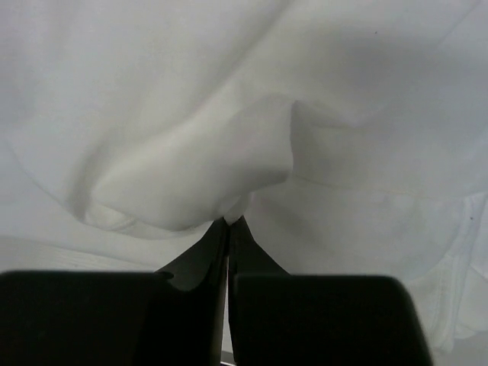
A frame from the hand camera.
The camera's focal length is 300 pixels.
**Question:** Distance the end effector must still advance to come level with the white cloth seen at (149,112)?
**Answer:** 4.0 centimeters

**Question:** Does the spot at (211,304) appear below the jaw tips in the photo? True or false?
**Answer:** True

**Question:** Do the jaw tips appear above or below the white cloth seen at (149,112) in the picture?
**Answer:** Below

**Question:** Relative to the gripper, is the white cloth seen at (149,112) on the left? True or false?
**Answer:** True

